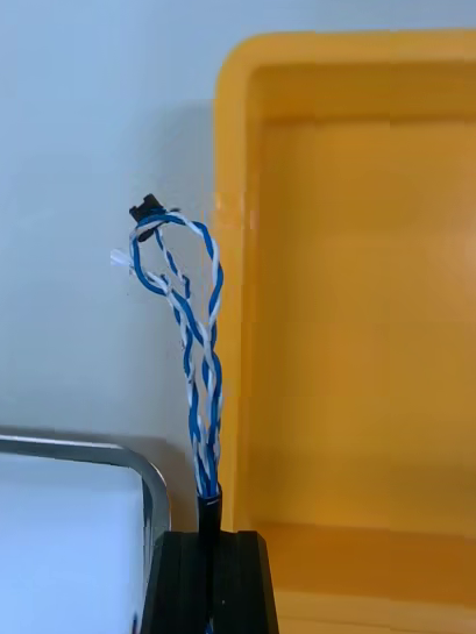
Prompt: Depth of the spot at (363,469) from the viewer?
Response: About 12.0in.

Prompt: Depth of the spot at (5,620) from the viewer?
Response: About 12.8in.

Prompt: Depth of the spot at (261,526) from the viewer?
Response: About 12.1in.

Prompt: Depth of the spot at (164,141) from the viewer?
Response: About 11.9in.

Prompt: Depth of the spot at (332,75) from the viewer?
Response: About 9.6in.

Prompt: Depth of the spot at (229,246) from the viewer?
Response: About 9.4in.

